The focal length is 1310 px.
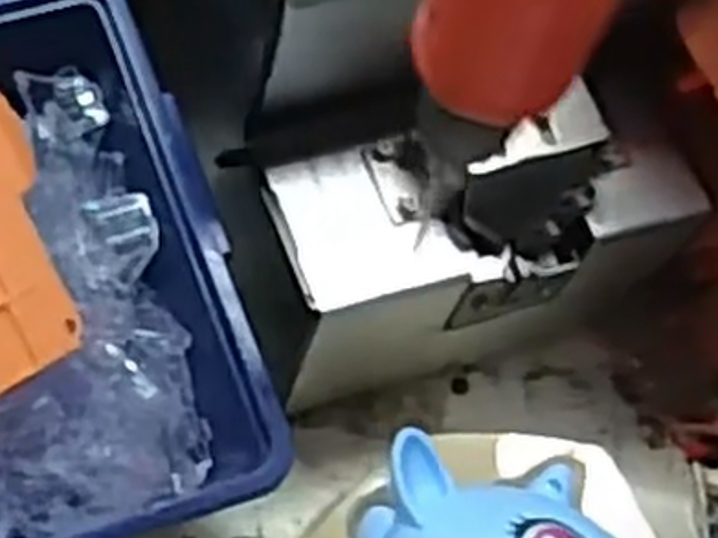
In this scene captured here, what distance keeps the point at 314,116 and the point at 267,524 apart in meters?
0.125

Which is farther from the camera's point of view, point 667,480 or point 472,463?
point 667,480

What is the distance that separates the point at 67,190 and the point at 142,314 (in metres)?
0.046

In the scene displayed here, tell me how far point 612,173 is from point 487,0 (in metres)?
0.145

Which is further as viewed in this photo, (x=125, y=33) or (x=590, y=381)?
(x=590, y=381)

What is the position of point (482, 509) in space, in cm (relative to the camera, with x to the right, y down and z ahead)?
(3.0, 5.9, 32.8)

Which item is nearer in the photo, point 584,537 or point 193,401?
point 584,537

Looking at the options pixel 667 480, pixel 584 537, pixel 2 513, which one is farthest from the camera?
pixel 667 480

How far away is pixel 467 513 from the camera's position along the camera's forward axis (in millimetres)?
327

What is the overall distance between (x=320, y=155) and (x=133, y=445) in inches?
3.81

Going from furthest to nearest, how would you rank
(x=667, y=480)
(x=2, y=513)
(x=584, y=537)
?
(x=667, y=480)
(x=2, y=513)
(x=584, y=537)

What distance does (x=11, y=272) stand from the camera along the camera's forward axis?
0.353 metres

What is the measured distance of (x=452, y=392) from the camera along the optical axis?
1.423 feet

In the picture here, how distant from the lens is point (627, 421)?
44.1cm

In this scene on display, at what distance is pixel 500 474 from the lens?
0.366 metres

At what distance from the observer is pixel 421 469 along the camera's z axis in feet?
1.101

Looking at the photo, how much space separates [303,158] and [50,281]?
0.079m

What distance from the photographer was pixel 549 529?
0.324 meters

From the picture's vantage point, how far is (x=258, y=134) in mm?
361

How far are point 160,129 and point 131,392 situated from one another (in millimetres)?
77

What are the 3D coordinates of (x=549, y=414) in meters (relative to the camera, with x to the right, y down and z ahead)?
(0.061, 0.047, 0.437)

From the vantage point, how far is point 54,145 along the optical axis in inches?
15.29

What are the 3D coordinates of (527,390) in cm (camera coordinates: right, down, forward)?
(5.5, 4.0, 44.1)
